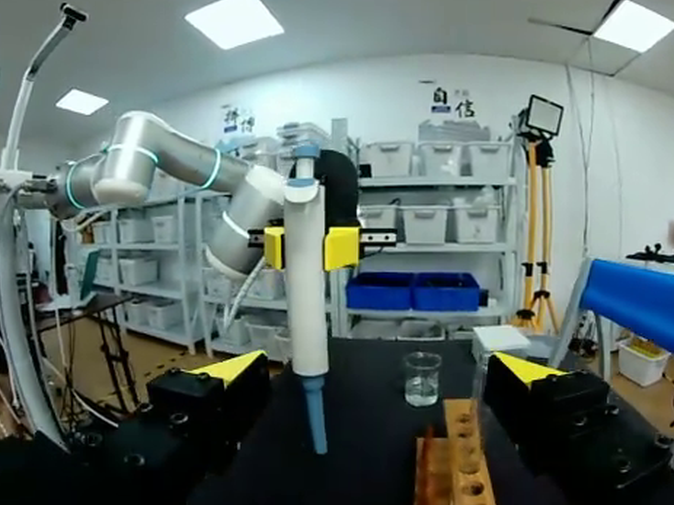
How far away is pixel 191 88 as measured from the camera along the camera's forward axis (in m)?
2.80

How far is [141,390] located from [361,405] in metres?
2.01

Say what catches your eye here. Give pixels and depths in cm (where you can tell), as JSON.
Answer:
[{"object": "pipette", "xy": [304, 309]}, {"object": "beaker", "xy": [421, 377]}, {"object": "rack", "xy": [454, 498], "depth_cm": 18.3}]

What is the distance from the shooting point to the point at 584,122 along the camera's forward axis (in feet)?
6.17

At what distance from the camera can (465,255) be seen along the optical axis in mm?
2279

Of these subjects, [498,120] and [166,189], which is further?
[166,189]

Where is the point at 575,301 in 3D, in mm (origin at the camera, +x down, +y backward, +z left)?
(72, -329, -329)

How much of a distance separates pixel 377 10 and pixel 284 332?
2.41 m

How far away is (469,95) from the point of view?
2.16m

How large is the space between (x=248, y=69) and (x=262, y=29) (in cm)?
74.7

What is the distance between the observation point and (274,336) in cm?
214.1

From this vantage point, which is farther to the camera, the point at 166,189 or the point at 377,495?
the point at 166,189

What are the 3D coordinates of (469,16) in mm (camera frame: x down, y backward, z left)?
(-1750, -1605, -899)

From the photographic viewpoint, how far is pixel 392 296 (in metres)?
1.88

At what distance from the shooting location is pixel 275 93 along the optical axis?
8.644ft

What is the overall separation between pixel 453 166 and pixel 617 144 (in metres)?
1.86

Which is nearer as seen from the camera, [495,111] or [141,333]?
[495,111]

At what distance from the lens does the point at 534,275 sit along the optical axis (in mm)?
1990
